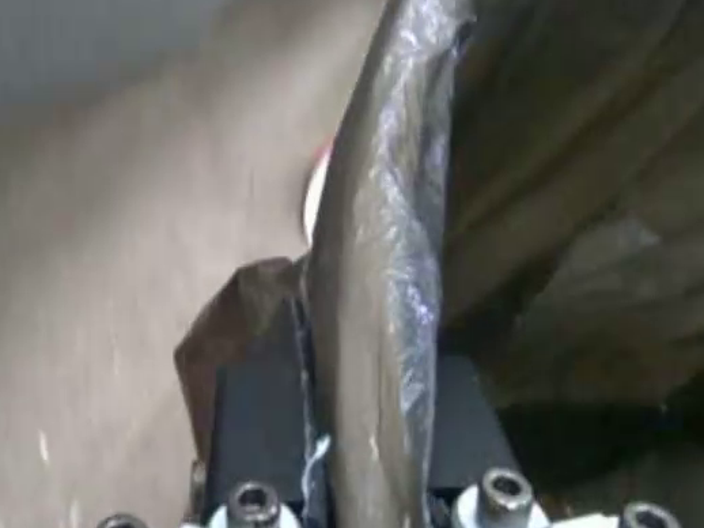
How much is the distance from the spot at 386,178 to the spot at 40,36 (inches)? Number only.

14.9

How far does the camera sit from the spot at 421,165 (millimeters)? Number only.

125

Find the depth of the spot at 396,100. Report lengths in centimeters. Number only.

12.4

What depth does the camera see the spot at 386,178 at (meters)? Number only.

0.119

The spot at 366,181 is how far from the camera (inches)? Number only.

4.7

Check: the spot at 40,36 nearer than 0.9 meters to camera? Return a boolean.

True

